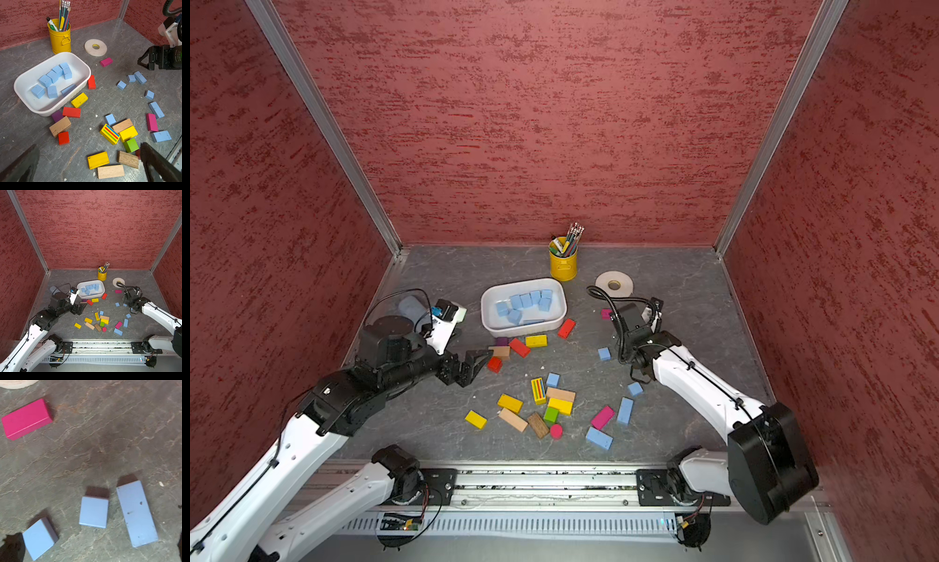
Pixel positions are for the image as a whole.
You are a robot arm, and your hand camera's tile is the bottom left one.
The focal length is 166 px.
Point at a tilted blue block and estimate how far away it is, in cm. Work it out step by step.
Position in the image: (40, 538)
Endpoints: (30, 526), (48, 549)
Span in pixels = sqrt((48 - 30)^2 + (549 - 526)^2) = 29 px
True span ≈ 3.1 cm
Distance from the camera = focal length * true span / span in pixels = 166 * 3.1 / 29 = 17.7 cm
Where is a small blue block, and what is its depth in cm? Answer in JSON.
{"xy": [93, 512], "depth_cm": 18.4}
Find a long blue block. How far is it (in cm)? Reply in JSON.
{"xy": [137, 513], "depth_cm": 17.9}
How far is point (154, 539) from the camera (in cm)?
17.3
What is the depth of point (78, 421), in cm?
22.2
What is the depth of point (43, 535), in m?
0.184
